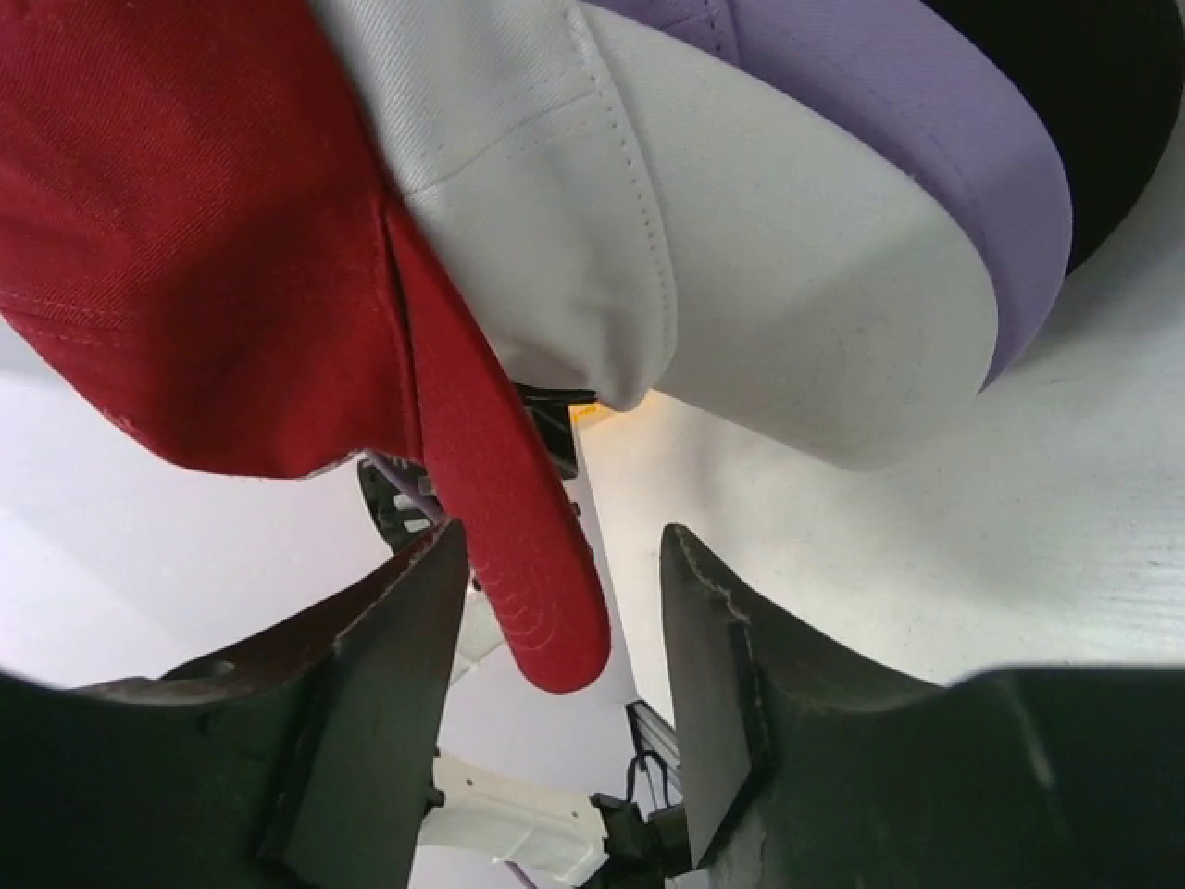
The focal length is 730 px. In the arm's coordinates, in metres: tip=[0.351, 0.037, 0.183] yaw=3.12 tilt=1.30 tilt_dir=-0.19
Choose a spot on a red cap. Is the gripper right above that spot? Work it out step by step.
Red cap: at (219, 267)
Where the gripper would land: right of the image
Error right in the image ≈ -0.051 m
Error up in the image ≈ 0.043 m
Image right, in the arm's axes = (cos(yaw), sin(yaw)) = (cos(3.12), sin(3.12)) = (-1.000, 0.022)
Image up, in the arm's axes = (-sin(yaw), cos(yaw)) = (-0.022, -1.000)
Move = error right × image right + error up × image up = -0.051 × (-1.000, 0.022) + 0.043 × (-0.022, -1.000) = (0.050, -0.044) m
New position = tip + move = (0.351, 0.037) + (0.050, -0.044) = (0.401, -0.007) m
Distance to move = √(0.050² + (-0.044)²) = 0.067 m
Lined up (within 0.02 m)? 0.067 ≥ 0.02, so no
